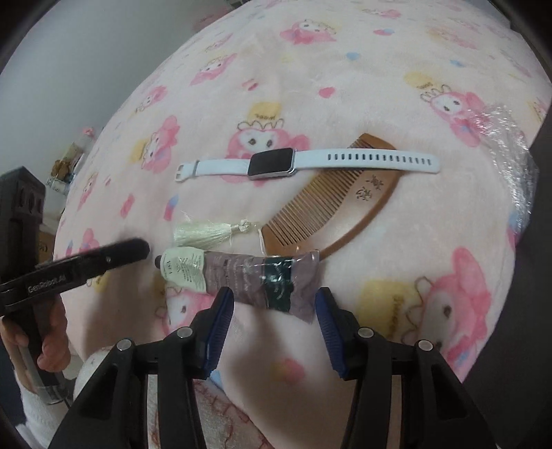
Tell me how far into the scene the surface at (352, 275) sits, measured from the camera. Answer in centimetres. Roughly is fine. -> 12
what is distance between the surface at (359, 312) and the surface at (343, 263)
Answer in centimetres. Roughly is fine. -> 3
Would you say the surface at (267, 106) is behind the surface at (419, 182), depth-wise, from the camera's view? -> yes
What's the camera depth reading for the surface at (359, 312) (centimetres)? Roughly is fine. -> 11
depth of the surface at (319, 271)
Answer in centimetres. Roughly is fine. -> 13
